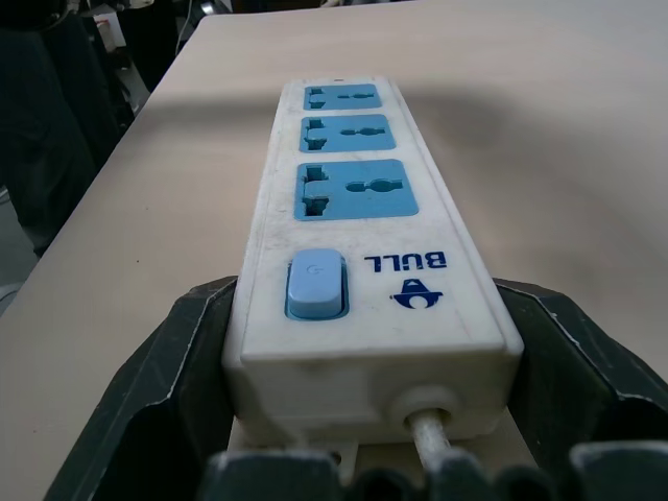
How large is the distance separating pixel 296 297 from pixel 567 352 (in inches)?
1.78

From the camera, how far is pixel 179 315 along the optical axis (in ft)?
0.238

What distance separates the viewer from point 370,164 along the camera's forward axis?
0.409ft

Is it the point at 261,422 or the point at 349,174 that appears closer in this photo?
the point at 261,422

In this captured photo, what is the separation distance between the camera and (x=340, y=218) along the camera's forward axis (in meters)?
0.101

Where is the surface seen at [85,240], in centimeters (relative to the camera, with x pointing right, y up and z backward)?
(-9.8, 0.4, -16.4)

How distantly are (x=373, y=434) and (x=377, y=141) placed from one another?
93 millimetres

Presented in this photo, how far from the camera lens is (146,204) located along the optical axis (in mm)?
183

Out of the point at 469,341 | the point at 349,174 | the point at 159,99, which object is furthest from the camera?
the point at 159,99

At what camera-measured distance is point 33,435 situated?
0.099 metres

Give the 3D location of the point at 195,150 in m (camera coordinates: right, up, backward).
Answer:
(-0.072, 0.054, -0.223)

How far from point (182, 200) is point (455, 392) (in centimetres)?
14.8

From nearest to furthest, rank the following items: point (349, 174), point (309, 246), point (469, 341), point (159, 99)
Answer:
point (469, 341) < point (309, 246) < point (349, 174) < point (159, 99)

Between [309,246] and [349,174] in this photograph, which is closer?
[309,246]

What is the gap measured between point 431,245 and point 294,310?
0.113 ft

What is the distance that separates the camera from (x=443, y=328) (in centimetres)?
7.2

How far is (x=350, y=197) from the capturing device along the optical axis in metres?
0.109

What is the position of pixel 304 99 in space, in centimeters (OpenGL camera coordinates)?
(-1.0, 6.4, -17.6)

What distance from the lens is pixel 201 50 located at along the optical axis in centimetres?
40.5

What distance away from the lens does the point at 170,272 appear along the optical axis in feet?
0.477

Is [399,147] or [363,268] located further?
[399,147]

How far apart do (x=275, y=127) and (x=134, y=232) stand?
7.1 cm

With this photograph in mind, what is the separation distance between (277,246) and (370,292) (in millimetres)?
25
